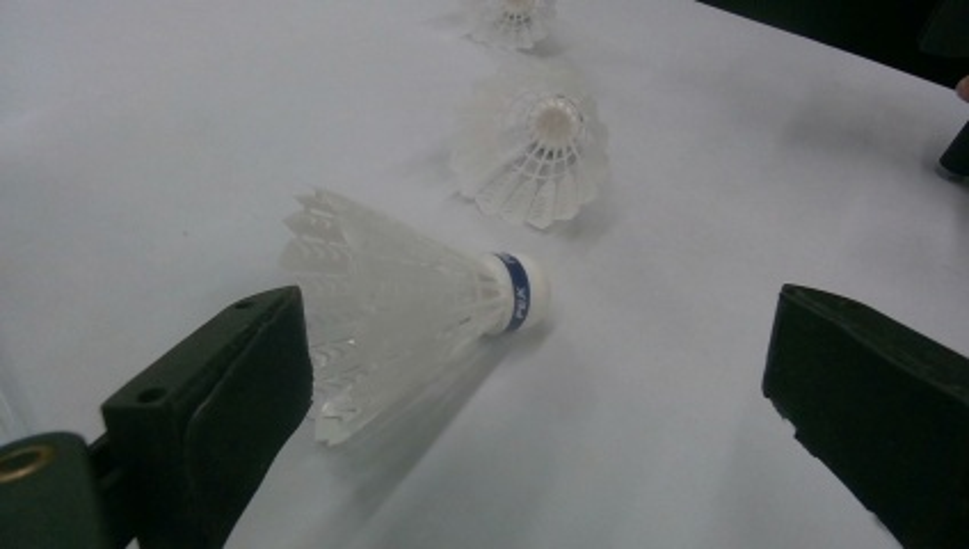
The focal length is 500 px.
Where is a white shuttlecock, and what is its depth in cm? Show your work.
Location: (506, 28)
Edge pixels: (469, 25), (547, 25)
Span in the image = 547 − 469 = 78 px
Actual span ≈ 5.8 cm
Distance from the camera = focal length × actual span / span in the image = 500 × 5.8 / 78 = 37.2 cm
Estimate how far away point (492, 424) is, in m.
0.146
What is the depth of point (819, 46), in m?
0.423
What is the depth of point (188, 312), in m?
0.157
